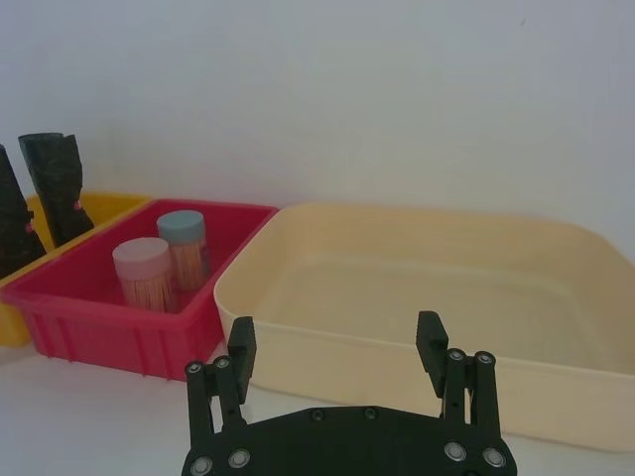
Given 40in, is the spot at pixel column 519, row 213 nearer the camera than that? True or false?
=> True
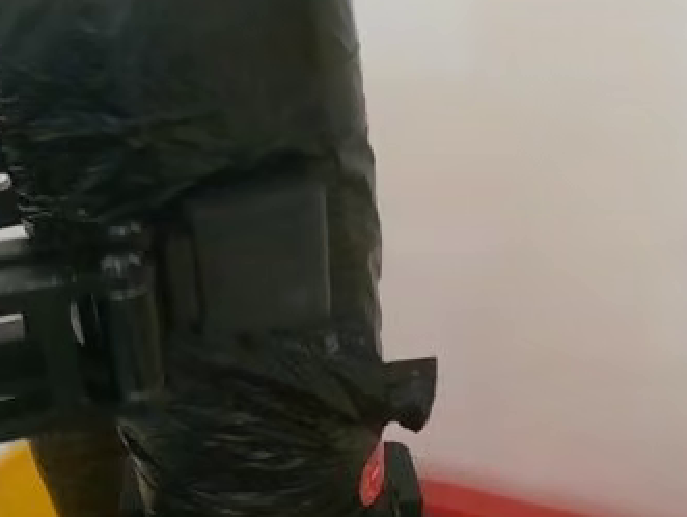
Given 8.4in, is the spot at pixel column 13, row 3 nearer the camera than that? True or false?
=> True
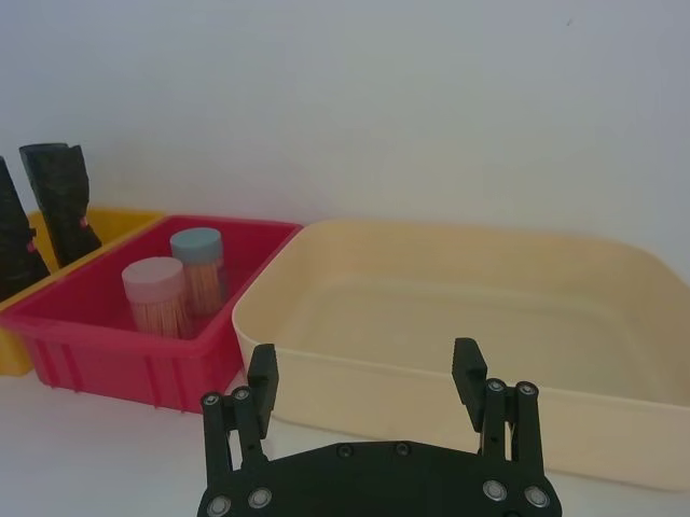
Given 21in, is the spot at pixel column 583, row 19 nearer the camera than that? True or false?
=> True
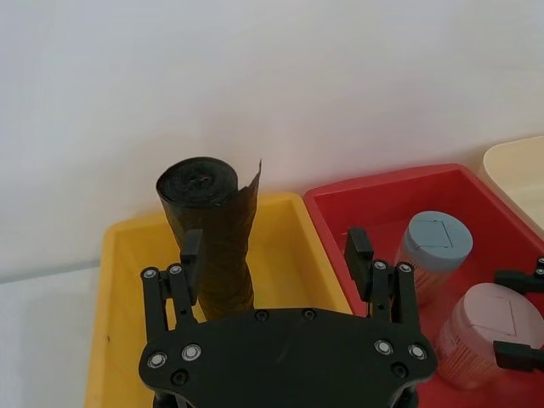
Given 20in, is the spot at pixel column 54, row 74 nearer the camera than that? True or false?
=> True
